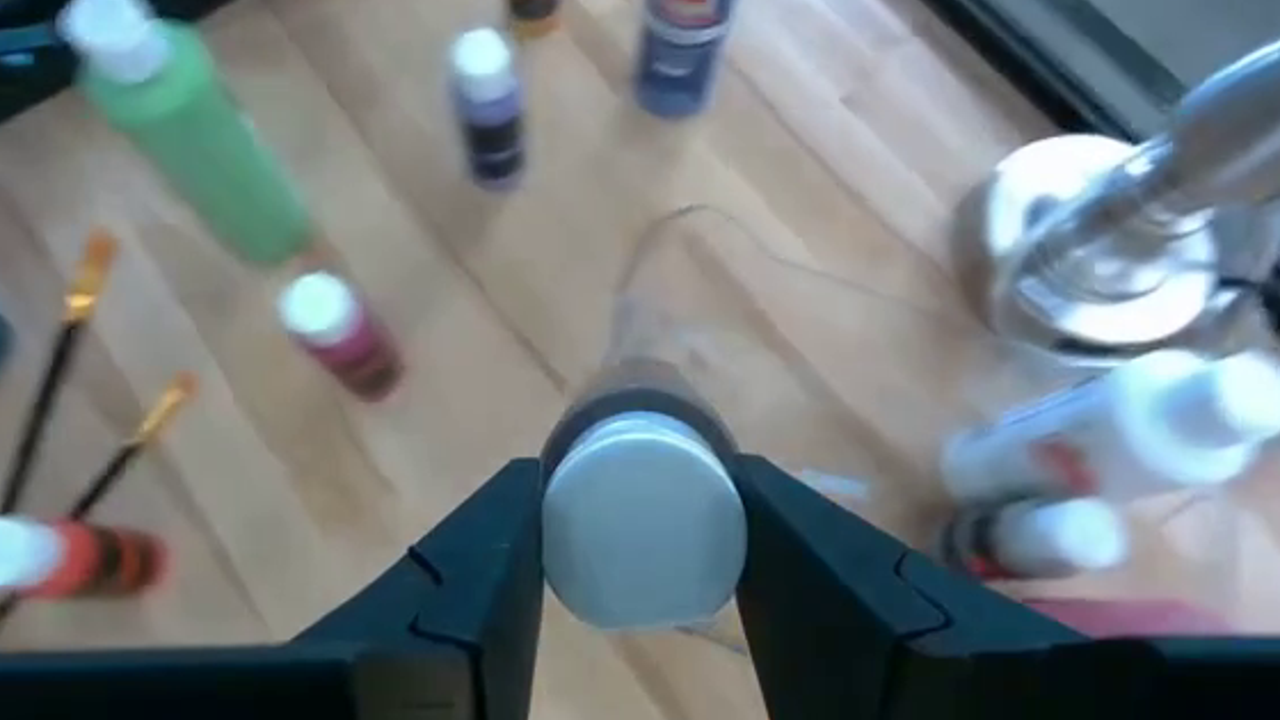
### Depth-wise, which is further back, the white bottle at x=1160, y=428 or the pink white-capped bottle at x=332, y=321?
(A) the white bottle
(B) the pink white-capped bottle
B

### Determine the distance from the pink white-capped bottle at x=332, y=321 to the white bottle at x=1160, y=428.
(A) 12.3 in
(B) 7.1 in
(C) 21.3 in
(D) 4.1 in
A

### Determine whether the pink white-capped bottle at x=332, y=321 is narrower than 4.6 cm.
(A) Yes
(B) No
A

